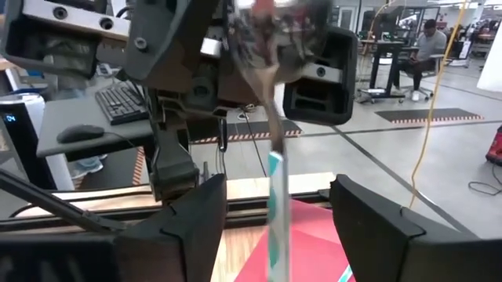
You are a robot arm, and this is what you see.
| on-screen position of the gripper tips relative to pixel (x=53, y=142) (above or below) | below |
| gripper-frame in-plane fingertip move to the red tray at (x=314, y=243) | right: 4 in; down: 12 in |
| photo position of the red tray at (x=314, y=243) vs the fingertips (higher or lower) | lower |
